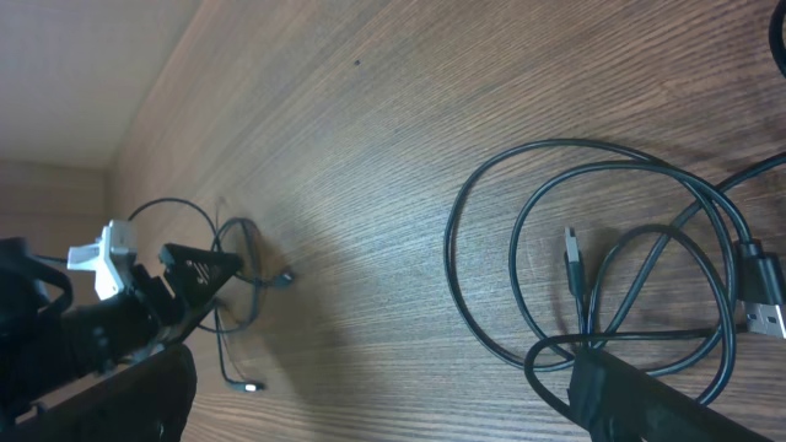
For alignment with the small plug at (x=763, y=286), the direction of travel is right.
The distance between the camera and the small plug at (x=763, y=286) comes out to 137 millimeters.
